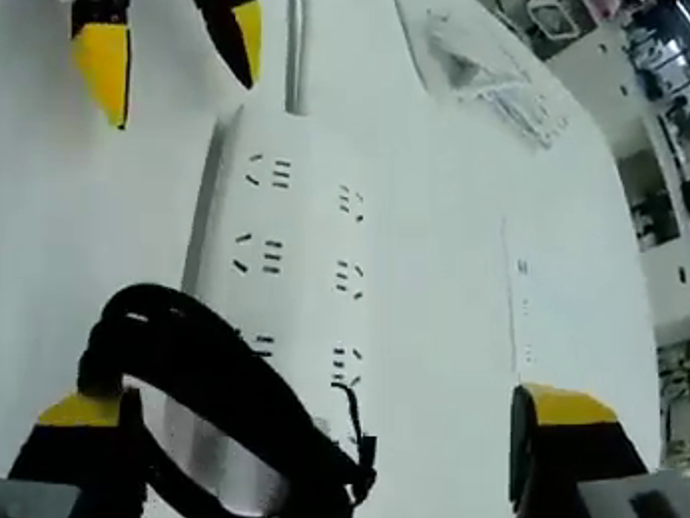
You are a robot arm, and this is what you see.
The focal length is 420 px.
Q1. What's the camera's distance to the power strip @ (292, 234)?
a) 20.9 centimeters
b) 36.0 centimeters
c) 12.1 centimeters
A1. a

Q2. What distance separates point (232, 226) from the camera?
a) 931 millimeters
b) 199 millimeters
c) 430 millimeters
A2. b

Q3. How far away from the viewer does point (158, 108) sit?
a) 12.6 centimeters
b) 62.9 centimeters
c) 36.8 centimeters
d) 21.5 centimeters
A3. d

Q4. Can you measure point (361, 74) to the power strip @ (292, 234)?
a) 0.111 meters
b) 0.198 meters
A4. b

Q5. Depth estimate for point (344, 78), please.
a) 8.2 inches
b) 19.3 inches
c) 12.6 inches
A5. c

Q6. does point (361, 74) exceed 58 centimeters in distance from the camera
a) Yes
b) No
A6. b

